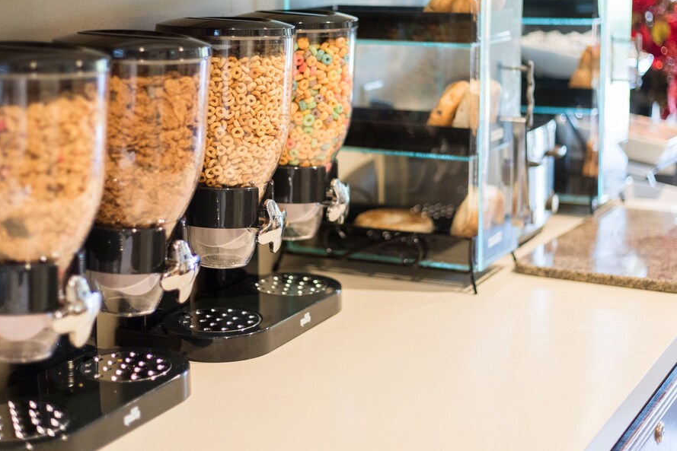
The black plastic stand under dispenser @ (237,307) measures 27 centimetres across.
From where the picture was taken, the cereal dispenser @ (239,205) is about 160 centimetres away.
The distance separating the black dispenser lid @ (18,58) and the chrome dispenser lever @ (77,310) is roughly 24 centimetres.
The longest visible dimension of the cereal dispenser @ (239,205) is 38 centimetres.
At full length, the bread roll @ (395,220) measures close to 11 centimetres.
